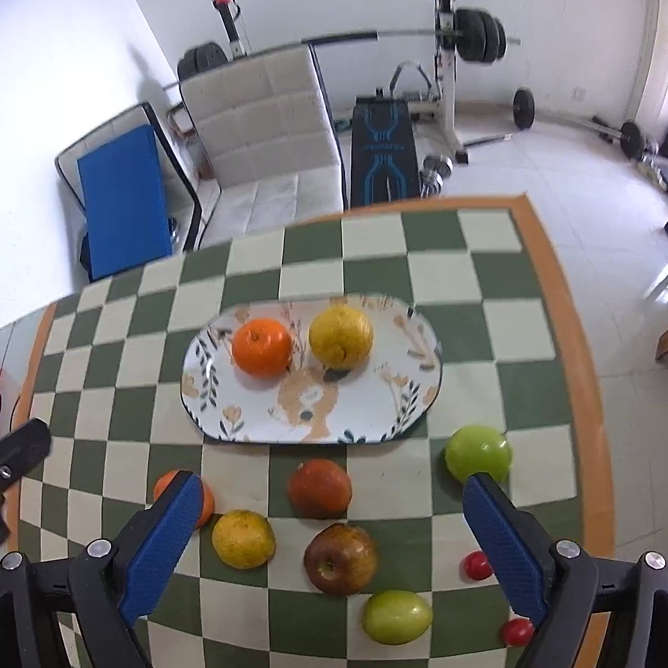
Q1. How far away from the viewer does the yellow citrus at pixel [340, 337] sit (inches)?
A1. 12.0

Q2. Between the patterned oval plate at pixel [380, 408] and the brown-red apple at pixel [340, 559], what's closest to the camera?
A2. brown-red apple

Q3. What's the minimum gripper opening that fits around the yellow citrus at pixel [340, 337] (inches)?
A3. 2.4

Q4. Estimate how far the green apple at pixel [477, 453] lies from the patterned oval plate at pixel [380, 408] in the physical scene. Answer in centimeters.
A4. 10.3

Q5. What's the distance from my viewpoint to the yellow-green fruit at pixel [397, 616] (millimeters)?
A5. 231

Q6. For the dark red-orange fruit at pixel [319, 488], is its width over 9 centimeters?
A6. Nope.

